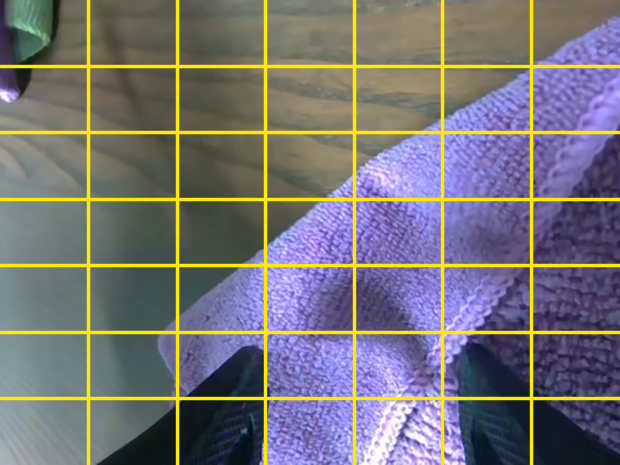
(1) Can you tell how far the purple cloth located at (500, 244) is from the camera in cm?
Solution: 9.5
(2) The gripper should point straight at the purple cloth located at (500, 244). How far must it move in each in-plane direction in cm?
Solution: 3.0 to the right / 2.6 up
